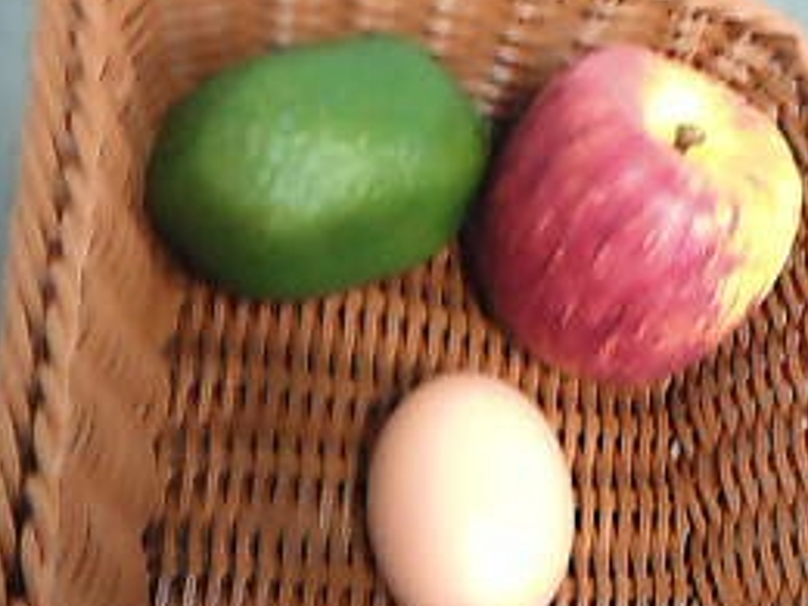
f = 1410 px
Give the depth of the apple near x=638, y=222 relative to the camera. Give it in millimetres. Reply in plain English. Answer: The camera is separated from the apple near x=638, y=222 by 298 millimetres.
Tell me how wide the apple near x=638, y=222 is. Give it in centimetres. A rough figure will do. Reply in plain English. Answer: In reality, the apple near x=638, y=222 is 7 centimetres wide.
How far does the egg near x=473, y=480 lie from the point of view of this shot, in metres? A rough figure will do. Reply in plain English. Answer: The distance between the lens and the egg near x=473, y=480 is 0.28 metres.
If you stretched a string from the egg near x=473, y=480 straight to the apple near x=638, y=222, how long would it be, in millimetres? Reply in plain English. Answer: Measured point to point, the egg near x=473, y=480 and the apple near x=638, y=222 are 65 millimetres apart.
